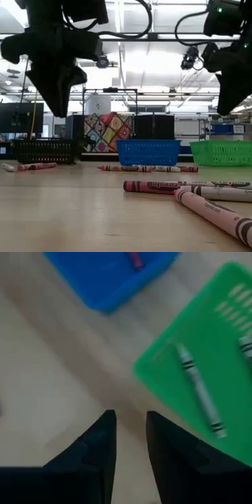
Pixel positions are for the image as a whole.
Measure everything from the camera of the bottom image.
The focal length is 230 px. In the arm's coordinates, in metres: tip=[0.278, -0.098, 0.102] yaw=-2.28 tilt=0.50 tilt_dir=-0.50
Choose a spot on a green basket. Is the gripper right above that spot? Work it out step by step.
Green basket: at (250, 378)
Spot straight below the gripper: (135, 414)
Gap right in the image: about 0.106 m
Gap up in the image: about 0.033 m
Image right, in the arm's axes = (cos(yaw), sin(yaw)) = (cos(-2.28), sin(-2.28)) = (-0.651, -0.759)
Image up, in the arm's axes = (-sin(yaw), cos(yaw)) = (0.759, -0.651)
Move = gap right * image right + gap up * image up = 0.106 * (-0.651, -0.759) + 0.033 * (0.759, -0.651) = (-0.044, -0.102) m
Target = tip + move = (0.278, -0.098) + (-0.044, -0.102) = (0.234, -0.200) m
Distance to move = sqrt((-0.044)^2 + (-0.102)^2) = 0.111 m
Lined up (within 0.02 m)? 0.111 >= 0.02, so no
